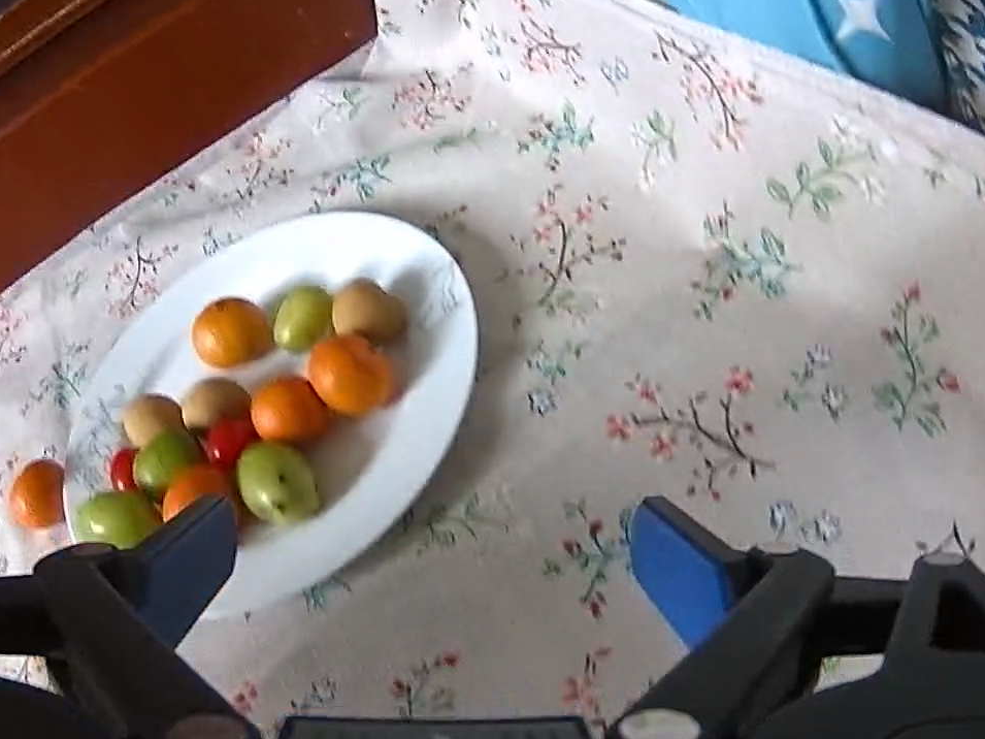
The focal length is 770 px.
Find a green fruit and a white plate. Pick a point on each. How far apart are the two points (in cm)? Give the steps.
Green fruit: at (273, 474), depth ≈ 26.7 cm
White plate: at (370, 464), depth ≈ 28.0 cm
Gap across the image ≈ 3.4 cm
Depth gap = 28.0 - 26.7 = 1.3 cm
Total distance = √(gap across the image² + depth gap²) = √(3.4² + 1.3²) = 3.6 cm
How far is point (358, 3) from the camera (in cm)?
45.1
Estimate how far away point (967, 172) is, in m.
0.19
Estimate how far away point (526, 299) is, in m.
0.32
